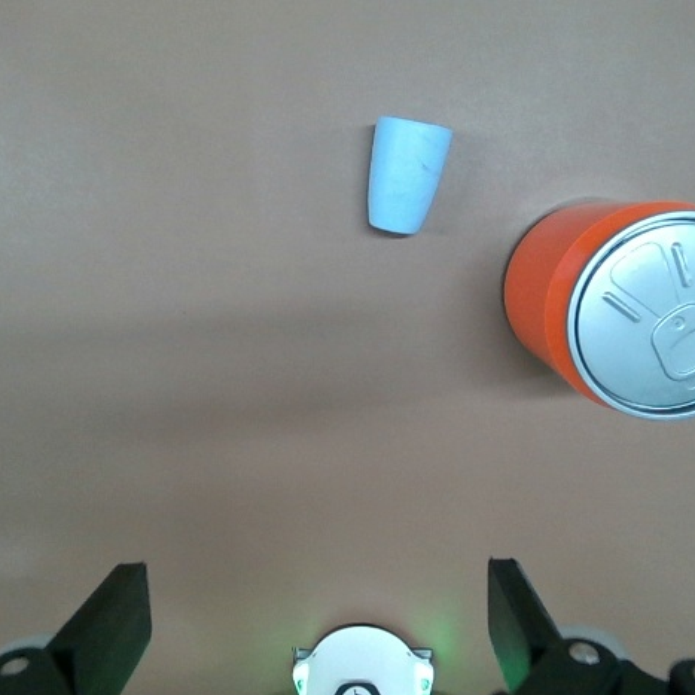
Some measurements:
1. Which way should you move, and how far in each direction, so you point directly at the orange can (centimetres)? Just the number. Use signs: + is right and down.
(23.6, -7.2)
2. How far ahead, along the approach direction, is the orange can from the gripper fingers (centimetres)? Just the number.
28.1
